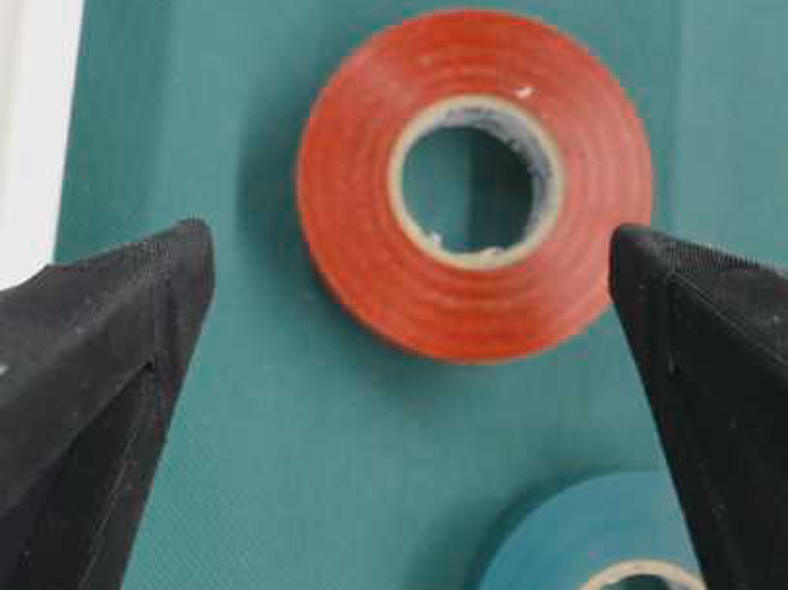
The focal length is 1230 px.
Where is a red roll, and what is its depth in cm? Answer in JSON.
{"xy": [500, 74], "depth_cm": 25.6}
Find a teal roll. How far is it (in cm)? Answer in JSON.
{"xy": [616, 529], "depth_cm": 24.5}
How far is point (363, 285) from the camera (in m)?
0.246
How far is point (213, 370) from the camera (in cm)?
25.7
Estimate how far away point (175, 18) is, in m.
0.268
